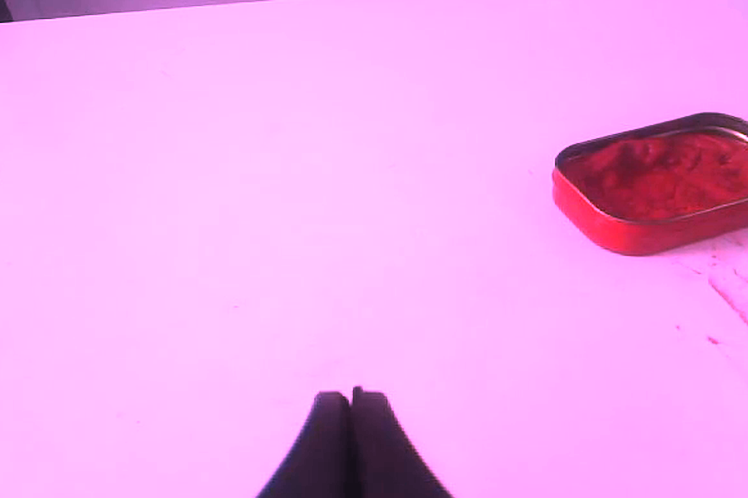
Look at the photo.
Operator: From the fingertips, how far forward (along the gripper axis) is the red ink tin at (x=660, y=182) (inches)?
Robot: 12.0
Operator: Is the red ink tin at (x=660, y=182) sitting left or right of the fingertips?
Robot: right
